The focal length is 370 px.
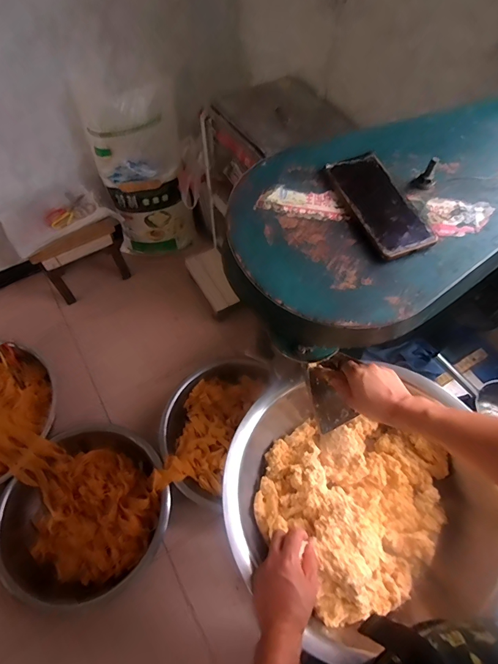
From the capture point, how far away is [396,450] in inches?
28.15

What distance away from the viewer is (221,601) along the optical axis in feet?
4.162

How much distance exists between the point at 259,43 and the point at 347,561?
1.634 metres

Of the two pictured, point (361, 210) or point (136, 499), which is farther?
point (136, 499)

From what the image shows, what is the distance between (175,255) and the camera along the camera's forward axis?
1847mm

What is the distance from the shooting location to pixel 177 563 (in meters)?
1.247

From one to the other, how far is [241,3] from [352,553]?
165.6cm

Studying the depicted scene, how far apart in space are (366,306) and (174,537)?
1.195m

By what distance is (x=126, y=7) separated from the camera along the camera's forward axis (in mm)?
1257

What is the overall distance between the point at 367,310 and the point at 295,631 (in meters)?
0.414

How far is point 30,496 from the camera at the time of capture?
1.276 metres

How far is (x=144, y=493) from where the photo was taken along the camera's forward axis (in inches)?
51.21

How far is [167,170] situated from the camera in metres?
1.593

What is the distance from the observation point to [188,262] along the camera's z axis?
170.1 cm

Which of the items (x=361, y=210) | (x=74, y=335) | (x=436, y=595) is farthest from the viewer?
(x=74, y=335)

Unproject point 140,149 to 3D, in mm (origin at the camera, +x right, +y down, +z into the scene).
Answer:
(-439, -739, 1517)

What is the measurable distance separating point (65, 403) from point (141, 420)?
29.3cm

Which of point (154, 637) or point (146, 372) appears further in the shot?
point (146, 372)

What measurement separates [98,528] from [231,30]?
1.805 metres

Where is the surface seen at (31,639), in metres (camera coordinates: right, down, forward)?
(-0.712, 1.008, 1.227)

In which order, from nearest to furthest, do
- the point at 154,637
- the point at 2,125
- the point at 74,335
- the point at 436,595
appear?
the point at 436,595, the point at 154,637, the point at 2,125, the point at 74,335

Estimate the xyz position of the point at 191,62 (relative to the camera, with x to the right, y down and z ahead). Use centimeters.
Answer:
(-21.7, -101.3, 140.7)

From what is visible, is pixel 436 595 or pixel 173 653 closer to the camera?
pixel 436 595
